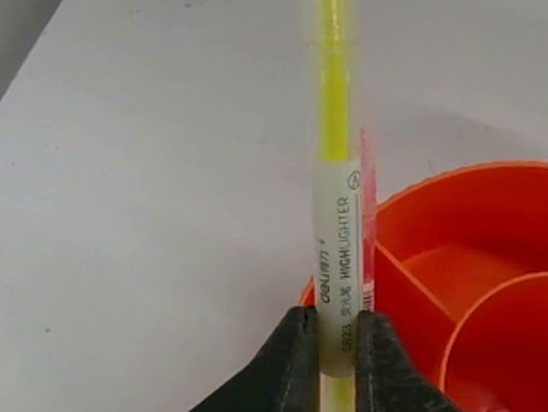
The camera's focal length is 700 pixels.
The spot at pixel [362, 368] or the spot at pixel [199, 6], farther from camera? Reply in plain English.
The spot at pixel [199, 6] is the more distant one.
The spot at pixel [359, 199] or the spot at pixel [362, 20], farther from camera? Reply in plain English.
The spot at pixel [362, 20] is the more distant one.
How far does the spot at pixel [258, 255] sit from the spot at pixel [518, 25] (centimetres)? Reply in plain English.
It's about 16.9 cm.
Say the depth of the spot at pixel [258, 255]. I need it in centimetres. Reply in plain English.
30.7 cm.
